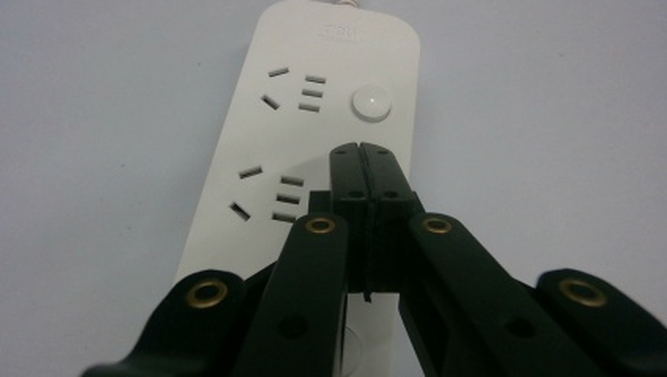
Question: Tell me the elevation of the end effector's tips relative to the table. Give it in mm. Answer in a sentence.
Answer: I'd estimate 41 millimeters.

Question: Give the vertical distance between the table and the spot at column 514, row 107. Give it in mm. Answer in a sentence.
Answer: It's 0 millimeters up.

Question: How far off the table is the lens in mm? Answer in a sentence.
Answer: It's 140 millimeters up.

